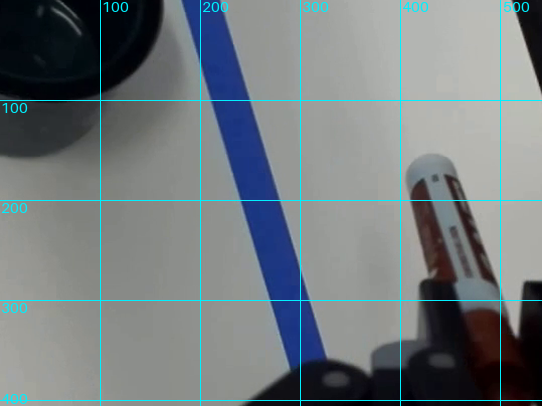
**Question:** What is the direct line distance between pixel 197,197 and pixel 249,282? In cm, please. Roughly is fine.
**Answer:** 5cm.

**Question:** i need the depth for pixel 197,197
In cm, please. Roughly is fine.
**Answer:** 41cm.

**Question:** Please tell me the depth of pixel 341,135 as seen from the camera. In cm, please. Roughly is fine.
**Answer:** 46cm.

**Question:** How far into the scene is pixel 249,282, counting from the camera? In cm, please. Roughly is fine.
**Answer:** 41cm.

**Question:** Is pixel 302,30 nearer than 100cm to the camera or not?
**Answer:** Yes.

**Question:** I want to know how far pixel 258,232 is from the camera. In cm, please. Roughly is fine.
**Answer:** 42cm.

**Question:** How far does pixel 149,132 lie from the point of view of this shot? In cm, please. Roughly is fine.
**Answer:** 41cm.

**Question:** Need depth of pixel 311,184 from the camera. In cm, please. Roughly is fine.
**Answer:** 44cm.

